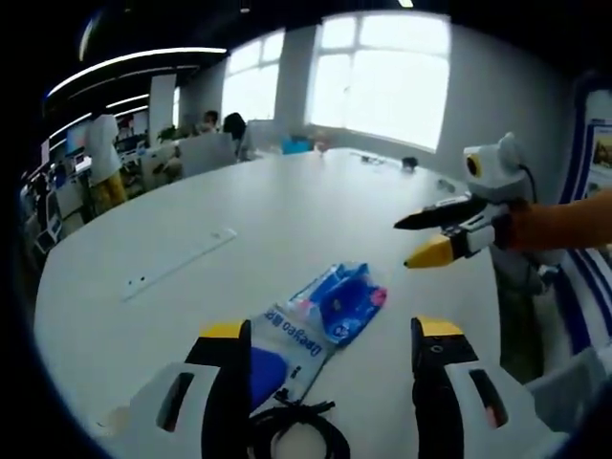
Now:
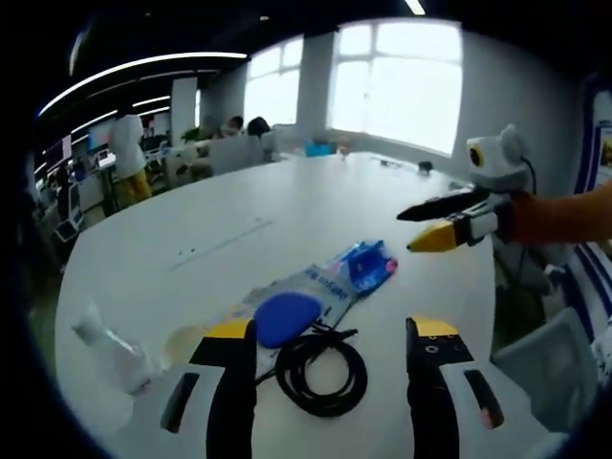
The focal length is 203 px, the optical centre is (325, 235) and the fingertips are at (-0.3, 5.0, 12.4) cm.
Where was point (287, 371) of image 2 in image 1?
[249, 448]
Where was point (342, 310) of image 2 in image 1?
[314, 370]
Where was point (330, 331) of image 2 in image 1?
[298, 404]
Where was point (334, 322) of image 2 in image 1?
[303, 391]
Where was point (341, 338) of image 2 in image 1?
[314, 412]
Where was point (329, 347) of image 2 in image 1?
[299, 423]
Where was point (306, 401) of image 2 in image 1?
out of view
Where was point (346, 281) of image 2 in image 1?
[319, 329]
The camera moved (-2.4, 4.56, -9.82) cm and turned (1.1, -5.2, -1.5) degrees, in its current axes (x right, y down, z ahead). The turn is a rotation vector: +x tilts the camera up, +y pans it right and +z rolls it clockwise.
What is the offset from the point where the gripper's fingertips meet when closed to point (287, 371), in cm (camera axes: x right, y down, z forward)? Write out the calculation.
Same point in image 1: (249, 448)
Lens distortion: too large to triangulate
Estimated depth ≈ 20.0 cm
Right of the camera ≈ -4.6 cm
Down from the camera ≈ 16.2 cm
From the fingertips = (right, down, depth) − fingertips = (-4.6, 16.2, 20.0) − (-0.3, 5.0, 12.4) = (-4.3, 11.2, 7.6) cm
Between the fingers? no
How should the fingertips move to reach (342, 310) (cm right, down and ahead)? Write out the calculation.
Same point in image 1: (314, 370)
Lens distortion: too large to triangulate
Estimated depth ≈ 29.6 cm
Right of the camera ≈ 2.6 cm
Down from the camera ≈ 11.4 cm
From the fingertips = (right, down, depth) − fingertips = (2.6, 11.4, 29.6) − (-0.3, 5.0, 12.4) = (2.9, 6.4, 17.2) cm
Between the fingers? no
